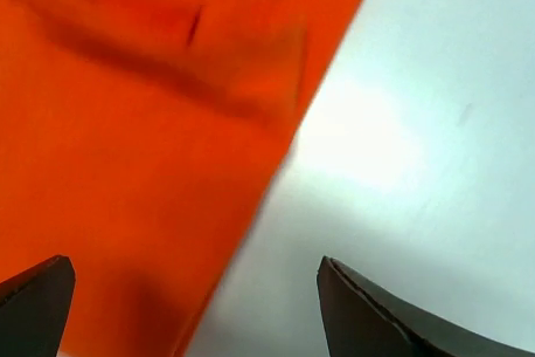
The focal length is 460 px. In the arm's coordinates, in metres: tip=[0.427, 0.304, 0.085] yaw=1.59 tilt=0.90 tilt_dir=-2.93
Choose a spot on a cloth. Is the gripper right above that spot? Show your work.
Cloth: pixel (105, 88)
Where the gripper would land: (232, 252)
Error right in the image ≈ -0.062 m
Error up in the image ≈ 0.078 m
Image right, in the arm's axes = (cos(yaw), sin(yaw)) = (cos(1.59), sin(1.59)) = (-0.019, 1.000)
Image up, in the arm's axes = (-sin(yaw), cos(yaw)) = (-1.000, -0.019)
Move = error right × image right + error up × image up = -0.062 × (-0.019, 1.000) + 0.078 × (-1.000, -0.019) = (-0.077, -0.063) m
New position = tip + move = (0.427, 0.304) + (-0.077, -0.063) = (0.350, 0.241) m
Distance to move = √((-0.077)² + (-0.063)²) = 0.099 m
Lined up (within 0.02 m)? 0.099 ≥ 0.02, so no
